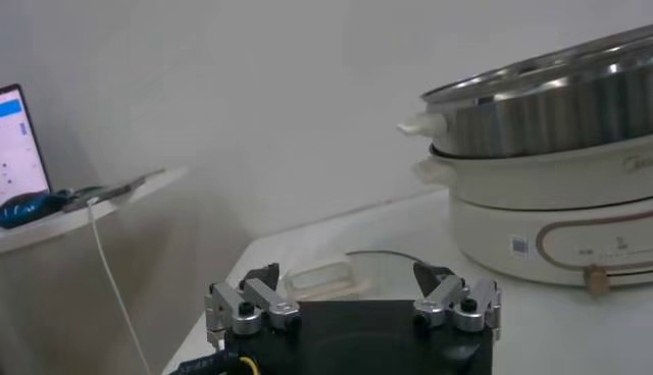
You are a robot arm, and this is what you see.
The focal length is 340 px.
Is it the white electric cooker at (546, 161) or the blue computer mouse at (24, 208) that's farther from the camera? The blue computer mouse.
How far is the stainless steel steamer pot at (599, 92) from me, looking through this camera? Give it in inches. 10.3in.
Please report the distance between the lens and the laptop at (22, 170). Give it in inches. 27.3in.
